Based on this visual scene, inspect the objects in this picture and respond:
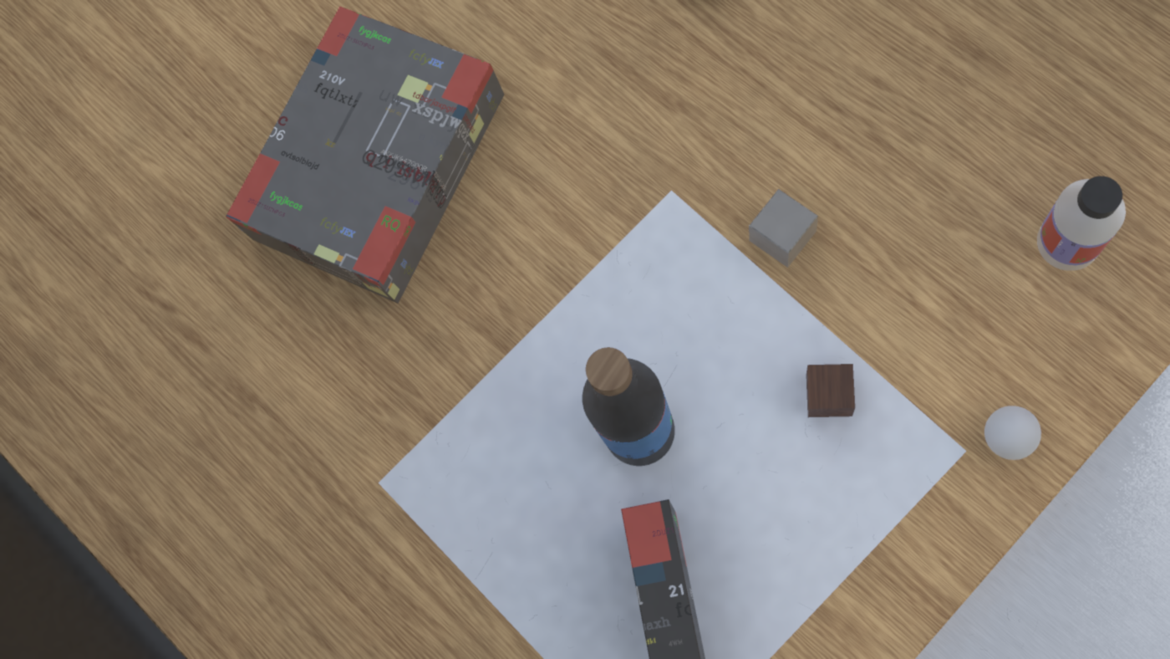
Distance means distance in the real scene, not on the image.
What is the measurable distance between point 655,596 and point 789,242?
1.027 feet

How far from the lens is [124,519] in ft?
3.710

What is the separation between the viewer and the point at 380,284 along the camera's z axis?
1094mm

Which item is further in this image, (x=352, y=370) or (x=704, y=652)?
(x=352, y=370)

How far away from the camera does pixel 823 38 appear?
1.159 m

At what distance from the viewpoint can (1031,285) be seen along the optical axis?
1077 millimetres

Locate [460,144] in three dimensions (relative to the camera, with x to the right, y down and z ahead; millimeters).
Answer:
(-110, -162, 1134)

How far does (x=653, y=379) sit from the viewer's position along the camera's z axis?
3.111 ft

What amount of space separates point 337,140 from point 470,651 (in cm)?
45.0

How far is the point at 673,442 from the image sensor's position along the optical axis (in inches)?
42.63

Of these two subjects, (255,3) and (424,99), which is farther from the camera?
(255,3)

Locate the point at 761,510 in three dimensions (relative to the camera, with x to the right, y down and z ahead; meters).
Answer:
(0.145, 0.148, 1.059)

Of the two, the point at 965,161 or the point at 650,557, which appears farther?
the point at 965,161

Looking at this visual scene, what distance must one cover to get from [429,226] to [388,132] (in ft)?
0.292

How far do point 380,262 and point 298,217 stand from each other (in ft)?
0.283

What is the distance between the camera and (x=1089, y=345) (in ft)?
3.473

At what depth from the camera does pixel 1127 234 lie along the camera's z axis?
1.078m

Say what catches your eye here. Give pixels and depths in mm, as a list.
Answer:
- block [783,227]: 1076 mm
- bottle [1081,223]: 995 mm
